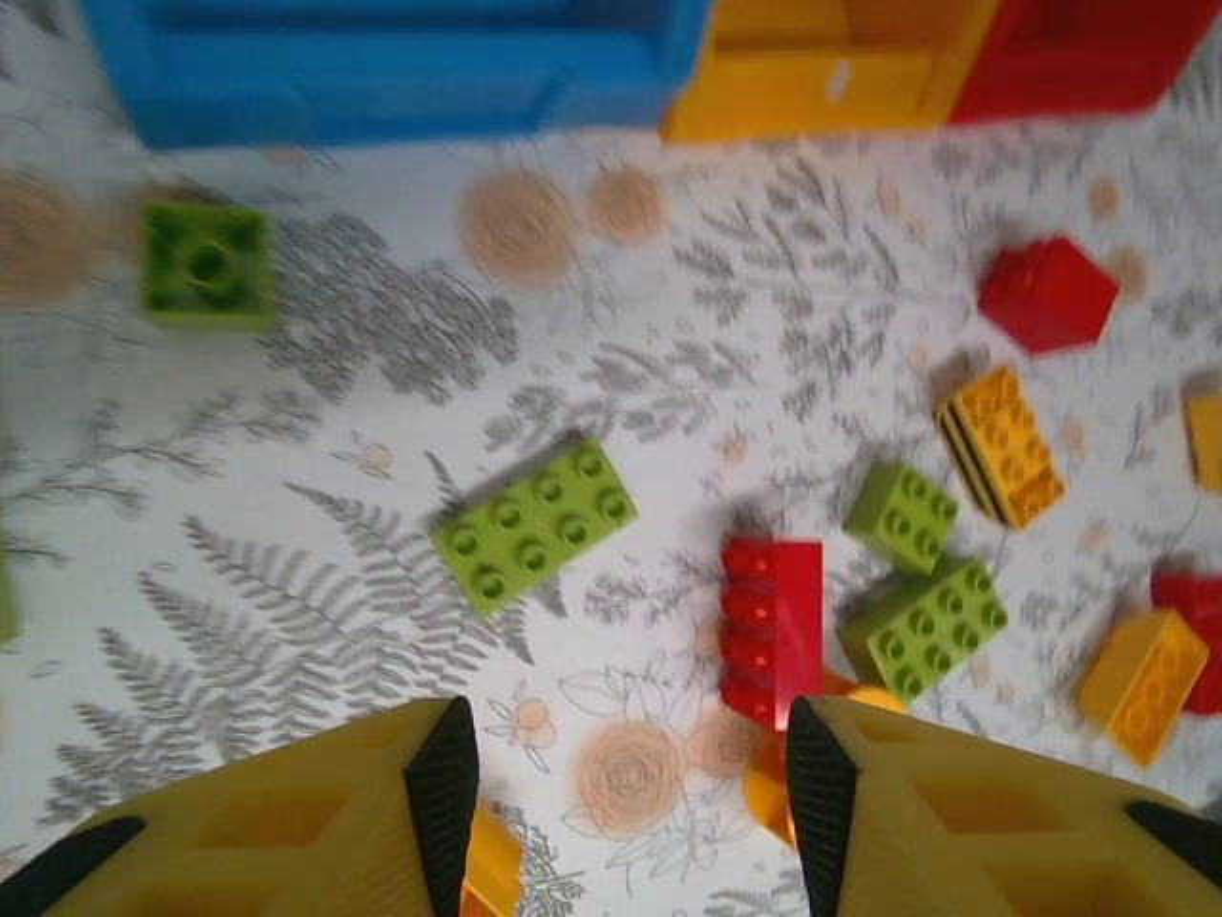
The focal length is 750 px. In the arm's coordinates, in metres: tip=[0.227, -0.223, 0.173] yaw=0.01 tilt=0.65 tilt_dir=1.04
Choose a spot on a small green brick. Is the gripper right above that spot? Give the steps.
Small green brick: at (205, 260)
Going straight down, the gripper lands at: (450, 608)
Offset right in the picture ≈ -0.072 m
Offset up in the picture ≈ 0.101 m
Picture right, in the arm's axes = (cos(yaw), sin(yaw)) = (cos(0.01), sin(0.01)) = (1.000, 0.010)
Picture up, in the arm's axes = (-sin(yaw), cos(yaw)) = (-0.010, 1.000)
Move = offset right · picture right + offset up · picture up = -0.072 · (1.000, 0.010) + 0.101 · (-0.010, 1.000) = (-0.073, 0.100) m
Goal = tip + move = (0.227, -0.223) + (-0.073, 0.100) = (0.154, -0.123) m
Length of the move = √((-0.073)² + 0.100²) = 0.124 m
Lined up (within 0.02 m)? 0.124 ≥ 0.02, so no
